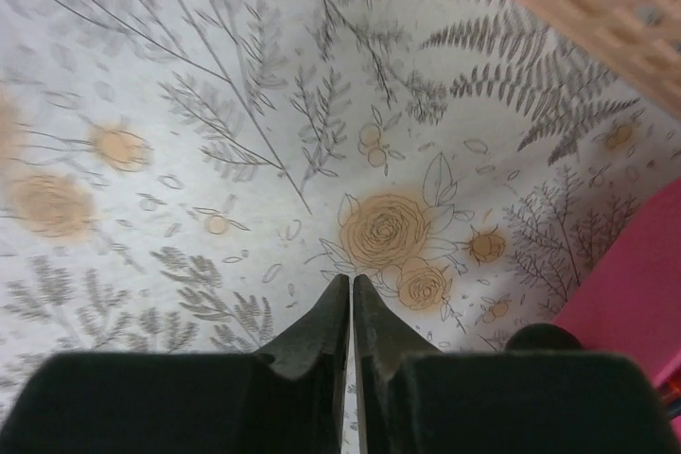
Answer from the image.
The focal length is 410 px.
What's the distance from the claw tips to the pink cover at column 668, row 283?
=> ~4.3 in
